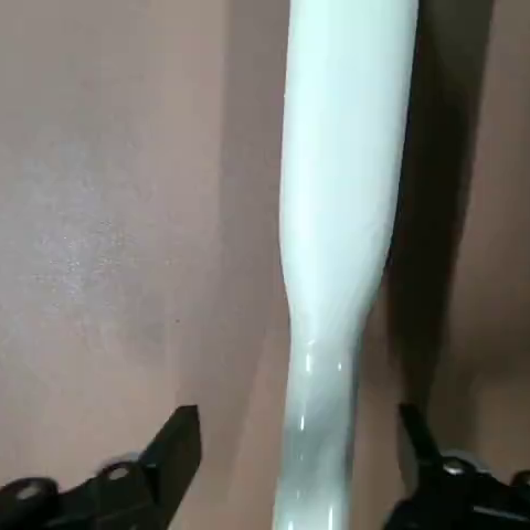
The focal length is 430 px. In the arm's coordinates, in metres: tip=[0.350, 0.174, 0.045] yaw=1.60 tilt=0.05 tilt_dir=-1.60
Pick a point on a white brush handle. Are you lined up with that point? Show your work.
White brush handle: pixel (351, 46)
Spot straight below the gripper: (301, 416)
Gap right in the image ≈ 0.019 m
Gap up in the image ≈ 0.121 m
Image right, in the arm's axes = (cos(yaw), sin(yaw)) = (cos(1.60), sin(1.60)) = (-0.029, 1.000)
Image up, in the arm's axes = (-sin(yaw), cos(yaw)) = (-1.000, -0.029)
Move = gap right × image right + gap up × image up = 0.019 × (-0.029, 1.000) + 0.121 × (-1.000, -0.029) = (-0.122, 0.015) m
New position = tip + move = (0.350, 0.174) + (-0.122, 0.015) = (0.228, 0.189) m
Distance to move = √((-0.122)² + 0.015²) = 0.123 m
Lined up (within 0.02 m)? 0.123 ≥ 0.02, so no
